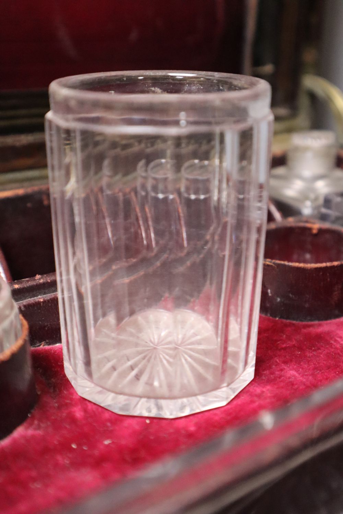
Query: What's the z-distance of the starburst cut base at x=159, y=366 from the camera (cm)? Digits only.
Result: 21.4
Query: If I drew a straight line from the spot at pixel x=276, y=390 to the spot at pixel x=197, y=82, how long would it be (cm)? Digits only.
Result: 9.0
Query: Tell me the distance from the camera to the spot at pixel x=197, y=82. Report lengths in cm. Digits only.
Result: 21.5
